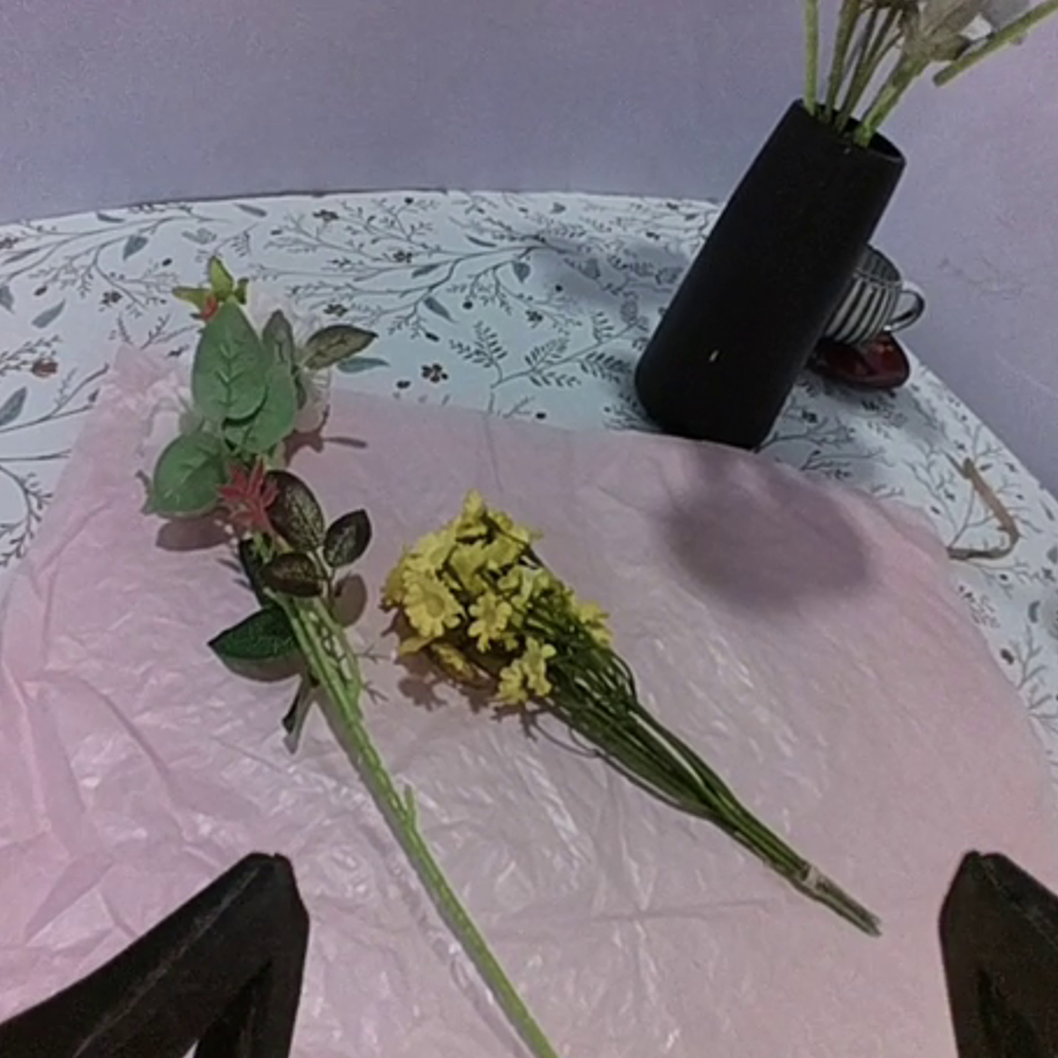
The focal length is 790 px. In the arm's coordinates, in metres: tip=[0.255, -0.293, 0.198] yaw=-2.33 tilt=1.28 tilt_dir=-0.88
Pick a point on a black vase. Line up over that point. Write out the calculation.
Black vase: pixel (733, 340)
Spot straight below the gripper: (414, 1045)
Offset right in the picture ~ 0.106 m
Offset up in the picture ~ 0.353 m
Picture right, in the arm's axes = (cos(yaw), sin(yaw)) = (cos(-2.33), sin(-2.33)) = (-0.688, -0.725)
Picture up, in the arm's axes = (-sin(yaw), cos(yaw)) = (0.725, -0.688)
Move = offset right * picture right + offset up * picture up = 0.106 * (-0.688, -0.725) + 0.353 * (0.725, -0.688) = (0.183, -0.320) m
Goal = tip + move = (0.255, -0.293) + (0.183, -0.320) = (0.438, -0.613) m
Length of the move = sqrt(0.183**2 + (-0.320)**2) = 0.369 m
Already lined up (within 0.02 m)? 0.369 >= 0.02, so no
